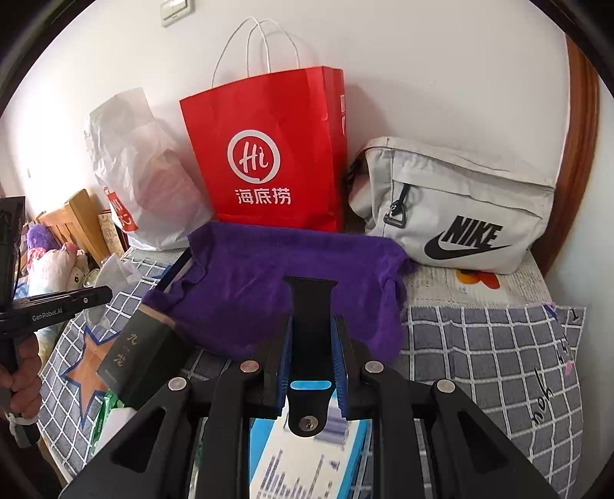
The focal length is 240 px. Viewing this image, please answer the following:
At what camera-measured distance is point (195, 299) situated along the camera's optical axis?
322mm

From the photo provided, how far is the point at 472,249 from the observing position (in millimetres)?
286

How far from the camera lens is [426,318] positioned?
26.9 cm

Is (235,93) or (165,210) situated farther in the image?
(165,210)

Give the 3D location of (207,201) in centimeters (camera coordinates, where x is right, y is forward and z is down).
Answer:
(-20.6, 42.4, -11.7)

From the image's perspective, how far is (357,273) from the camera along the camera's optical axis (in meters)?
0.333

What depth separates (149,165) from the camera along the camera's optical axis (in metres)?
0.304

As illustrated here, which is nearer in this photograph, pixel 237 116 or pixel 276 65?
pixel 237 116

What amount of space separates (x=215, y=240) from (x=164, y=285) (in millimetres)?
127

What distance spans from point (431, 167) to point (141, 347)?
1.358 ft

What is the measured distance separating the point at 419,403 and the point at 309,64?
441 mm

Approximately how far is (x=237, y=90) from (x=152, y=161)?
194 mm

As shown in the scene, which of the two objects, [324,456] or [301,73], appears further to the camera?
[301,73]

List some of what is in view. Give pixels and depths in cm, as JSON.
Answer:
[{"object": "dark green box", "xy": [141, 353], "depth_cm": 19.6}, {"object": "purple towel", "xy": [249, 292], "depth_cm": 32.8}, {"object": "black watch strap", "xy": [311, 307], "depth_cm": 13.3}, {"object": "grey Nike bag", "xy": [456, 207], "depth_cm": 26.8}]

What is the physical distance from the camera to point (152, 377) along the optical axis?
0.643 ft

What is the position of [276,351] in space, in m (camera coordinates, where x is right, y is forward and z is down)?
(-0.013, 0.084, 0.034)

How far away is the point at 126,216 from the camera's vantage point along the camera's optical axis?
1.094 feet

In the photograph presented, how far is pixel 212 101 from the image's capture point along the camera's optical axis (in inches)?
10.16
